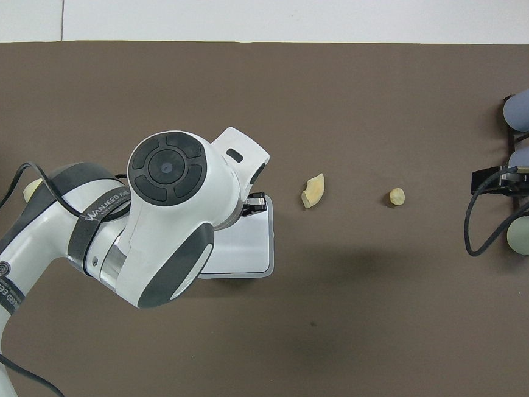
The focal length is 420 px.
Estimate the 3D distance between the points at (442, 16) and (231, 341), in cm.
83.2
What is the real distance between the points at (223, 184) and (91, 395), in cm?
62.8
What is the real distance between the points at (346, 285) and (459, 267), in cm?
23.3
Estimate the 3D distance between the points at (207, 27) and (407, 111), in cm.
46.5
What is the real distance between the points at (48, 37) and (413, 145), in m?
0.816
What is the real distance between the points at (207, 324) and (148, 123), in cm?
43.7
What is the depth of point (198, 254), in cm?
40.1
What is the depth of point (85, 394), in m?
0.816
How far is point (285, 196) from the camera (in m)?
0.861
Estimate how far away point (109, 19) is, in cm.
91.0
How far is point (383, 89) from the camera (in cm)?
88.6
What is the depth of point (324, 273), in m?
0.845
